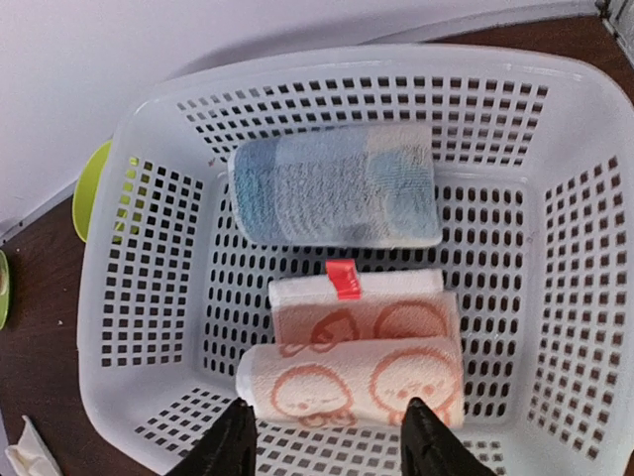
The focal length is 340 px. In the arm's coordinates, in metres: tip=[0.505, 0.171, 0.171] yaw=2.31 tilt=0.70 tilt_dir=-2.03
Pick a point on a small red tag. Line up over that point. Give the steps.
Small red tag: pixel (340, 270)
Where the gripper would land: (373, 369)
Gap right in the image ~ -0.015 m
Gap up in the image ~ 0.056 m
Image right, in the arm's axes = (cos(yaw), sin(yaw)) = (cos(2.31), sin(2.31)) = (-0.674, 0.739)
Image up, in the arm's axes = (-sin(yaw), cos(yaw)) = (-0.739, -0.674)
Move = gap right * image right + gap up * image up = -0.015 * (-0.674, 0.739) + 0.056 * (-0.739, -0.674) = (-0.031, -0.049) m
New position = tip + move = (0.505, 0.171) + (-0.031, -0.049) = (0.474, 0.122) m
Length of the move = sqrt((-0.031)**2 + (-0.049)**2) = 0.058 m
Already lined up (within 0.02 m)? 0.058 >= 0.02, so no
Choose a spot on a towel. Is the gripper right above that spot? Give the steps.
Towel: pixel (347, 185)
Where the gripper would land: (373, 369)
Gap right in the image ~ -0.010 m
Gap up in the image ~ 0.104 m
Image right, in the arm's axes = (cos(yaw), sin(yaw)) = (cos(2.31), sin(2.31)) = (-0.674, 0.739)
Image up, in the arm's axes = (-sin(yaw), cos(yaw)) = (-0.739, -0.674)
Move = gap right * image right + gap up * image up = -0.010 * (-0.674, 0.739) + 0.104 * (-0.739, -0.674) = (-0.070, -0.077) m
New position = tip + move = (0.505, 0.171) + (-0.070, -0.077) = (0.435, 0.094) m
Length of the move = sqrt((-0.070)**2 + (-0.077)**2) = 0.104 m
Lined up (within 0.02 m)? 0.104 >= 0.02, so no
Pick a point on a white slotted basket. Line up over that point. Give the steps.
White slotted basket: pixel (533, 144)
Where the gripper would land: (373, 369)
Gap right in the image ~ 0.116 m
Gap up in the image ~ 0.135 m
Image right, in the arm's axes = (cos(yaw), sin(yaw)) = (cos(2.31), sin(2.31)) = (-0.674, 0.739)
Image up, in the arm's axes = (-sin(yaw), cos(yaw)) = (-0.739, -0.674)
Move = gap right * image right + gap up * image up = 0.116 * (-0.674, 0.739) + 0.135 * (-0.739, -0.674) = (-0.178, -0.005) m
New position = tip + move = (0.505, 0.171) + (-0.178, -0.005) = (0.327, 0.166) m
Length of the move = sqrt((-0.178)**2 + (-0.005)**2) = 0.178 m
Already lined up (within 0.02 m)? 0.178 >= 0.02, so no
